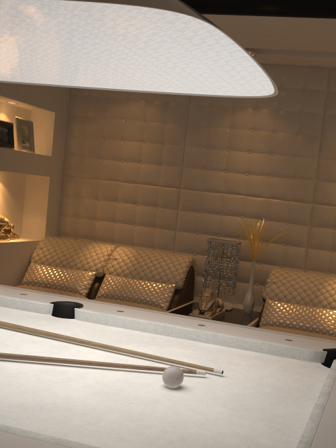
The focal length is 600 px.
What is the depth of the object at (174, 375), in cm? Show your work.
Edges: (172, 365), (172, 388)
Physical size ≈ 6.1 cm
Apparent size = 388 - 365 = 23 px
Depth = focal length × physical size / apparent size = 600 × 6.1 / 23 = 159.1 cm
